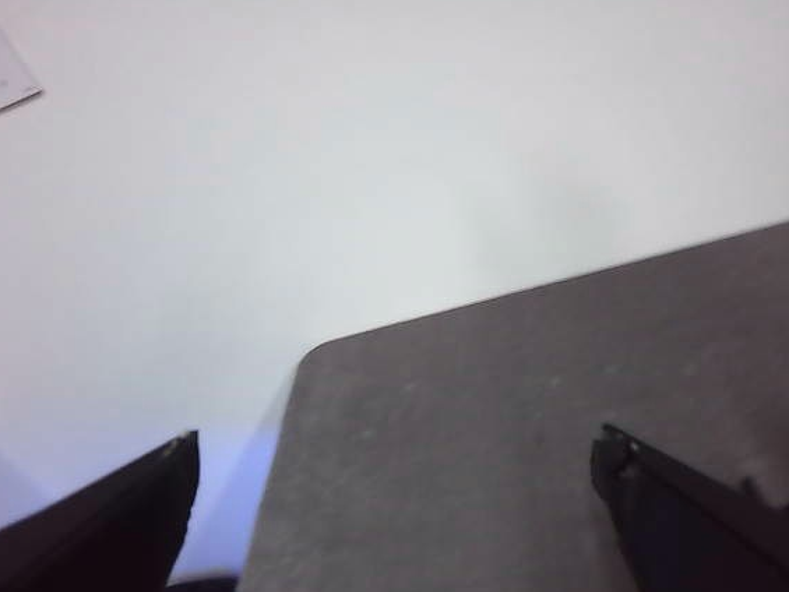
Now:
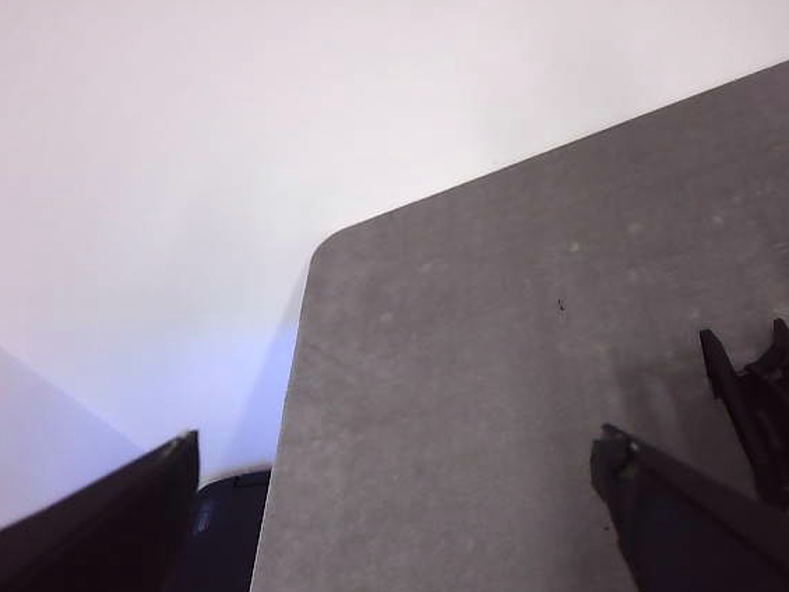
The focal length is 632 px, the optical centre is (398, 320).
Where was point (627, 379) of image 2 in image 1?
[603, 520]
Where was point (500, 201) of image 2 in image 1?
[484, 330]
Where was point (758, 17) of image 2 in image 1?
[726, 191]
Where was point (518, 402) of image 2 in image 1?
[495, 535]
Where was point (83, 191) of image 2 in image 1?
[81, 283]
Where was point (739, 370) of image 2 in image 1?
hidden
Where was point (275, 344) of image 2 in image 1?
[248, 447]
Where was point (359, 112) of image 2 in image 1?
[359, 236]
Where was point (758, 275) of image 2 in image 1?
[727, 429]
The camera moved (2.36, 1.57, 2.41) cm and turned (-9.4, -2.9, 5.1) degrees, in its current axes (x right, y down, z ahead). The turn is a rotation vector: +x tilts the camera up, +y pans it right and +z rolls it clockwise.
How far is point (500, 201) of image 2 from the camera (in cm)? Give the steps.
Match in image 1: (484, 330)
Lens distortion: small
Corrected for the turn = (484, 330) rotated by (9.4, 2.9, -5.1) degrees = (514, 216)
Disparity in y = 216 - 201 = 15 px
Pixels from centre = 216 - 320 = -104 px
Depth = (focal length * move down - pixels from centre * move ahead) / disparity = (632 * 1.57 - (-104) * 2.41) / 15 = (992.24 - (-250.64)) / 15 = 1242.88 / 15 = 82.9 cm
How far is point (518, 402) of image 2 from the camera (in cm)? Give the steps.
Match in image 1: (495, 535)
Lens distortion: small
Corrected for the turn = (495, 535) rotated by (9.4, 2.9, -5.1) degrees = (537, 416)
Disparity in x = 537 - 518 = 19 px
Pixels from centre = 537 - 398 = 139 px
Depth = (focal length * move right - pixels from centre * move ahead) / disparity = (632 * 2.36 - 139 * 2.41) / 19 = (1491.52 - 334.99) / 19 = 1156.53 / 19 = 60.9 cm
